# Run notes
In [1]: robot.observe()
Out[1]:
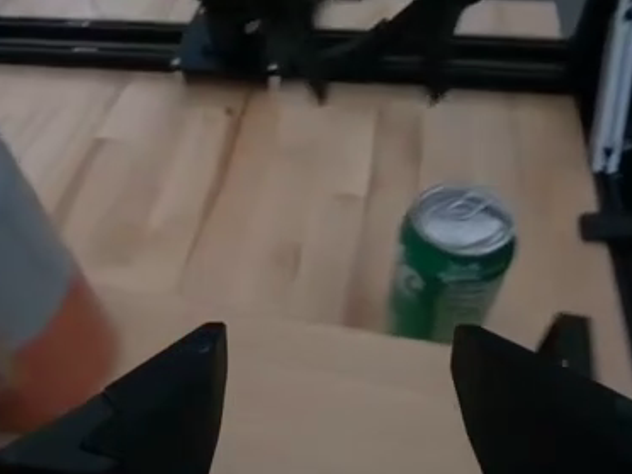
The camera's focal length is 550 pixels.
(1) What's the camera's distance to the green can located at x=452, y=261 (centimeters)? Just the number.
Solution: 29.6
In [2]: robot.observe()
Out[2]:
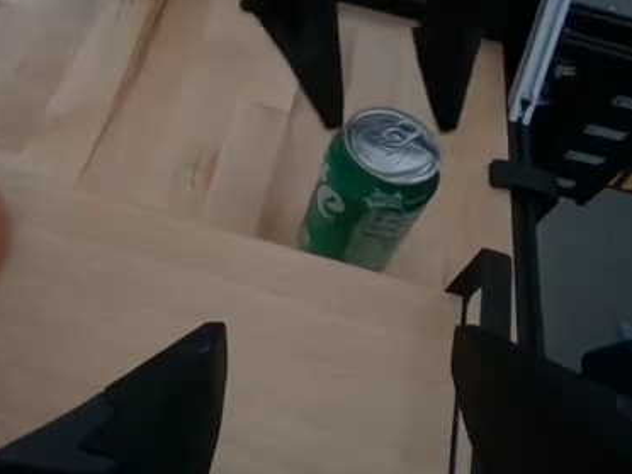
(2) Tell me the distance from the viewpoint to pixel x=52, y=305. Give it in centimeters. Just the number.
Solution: 19.4
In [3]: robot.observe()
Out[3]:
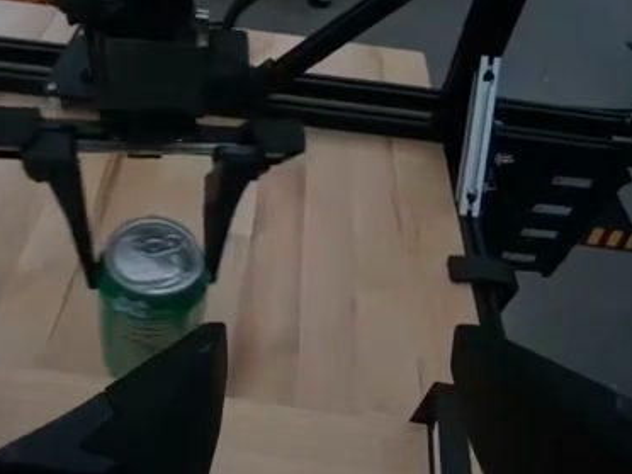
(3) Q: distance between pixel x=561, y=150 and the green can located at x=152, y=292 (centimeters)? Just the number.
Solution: 48.7
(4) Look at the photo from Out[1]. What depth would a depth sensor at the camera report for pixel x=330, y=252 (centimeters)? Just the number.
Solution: 44.5
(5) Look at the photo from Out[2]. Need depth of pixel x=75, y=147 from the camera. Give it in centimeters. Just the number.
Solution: 40.2
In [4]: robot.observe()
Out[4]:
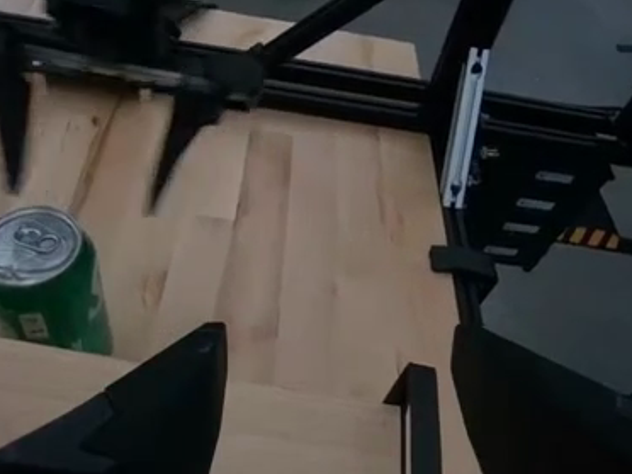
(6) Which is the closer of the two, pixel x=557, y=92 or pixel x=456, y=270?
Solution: pixel x=456, y=270
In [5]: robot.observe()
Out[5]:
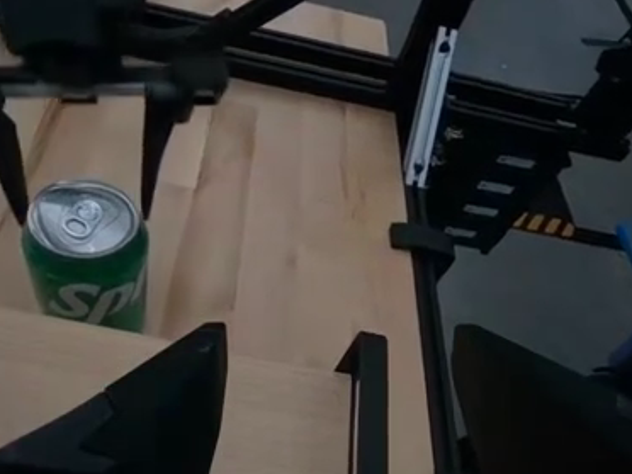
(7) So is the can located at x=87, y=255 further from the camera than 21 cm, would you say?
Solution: Yes
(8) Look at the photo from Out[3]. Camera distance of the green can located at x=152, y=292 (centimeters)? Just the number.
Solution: 29.0
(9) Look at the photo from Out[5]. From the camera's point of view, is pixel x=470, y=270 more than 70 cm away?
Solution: Yes
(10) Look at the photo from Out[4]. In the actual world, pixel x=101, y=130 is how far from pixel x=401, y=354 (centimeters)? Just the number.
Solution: 34.7
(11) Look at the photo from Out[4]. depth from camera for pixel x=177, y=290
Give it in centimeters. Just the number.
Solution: 42.2
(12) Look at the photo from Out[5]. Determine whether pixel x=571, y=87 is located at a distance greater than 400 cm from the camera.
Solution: No
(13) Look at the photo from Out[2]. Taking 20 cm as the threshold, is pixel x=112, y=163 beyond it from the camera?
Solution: Yes
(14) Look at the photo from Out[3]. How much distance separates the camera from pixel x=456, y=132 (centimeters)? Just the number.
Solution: 57.6
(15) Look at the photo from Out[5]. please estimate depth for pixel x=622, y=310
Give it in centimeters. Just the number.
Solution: 163.6
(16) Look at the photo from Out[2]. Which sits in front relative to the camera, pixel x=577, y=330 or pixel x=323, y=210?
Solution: pixel x=323, y=210
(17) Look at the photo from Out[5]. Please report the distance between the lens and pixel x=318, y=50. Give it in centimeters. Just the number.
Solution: 60.8
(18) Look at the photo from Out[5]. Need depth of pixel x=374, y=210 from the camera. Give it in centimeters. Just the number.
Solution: 51.2
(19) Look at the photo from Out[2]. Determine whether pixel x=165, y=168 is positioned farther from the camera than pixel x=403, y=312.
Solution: Yes
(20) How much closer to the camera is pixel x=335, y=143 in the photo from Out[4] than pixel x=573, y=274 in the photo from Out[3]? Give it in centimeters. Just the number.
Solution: 102.6
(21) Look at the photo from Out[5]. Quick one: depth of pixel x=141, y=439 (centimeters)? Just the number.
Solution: 6.1
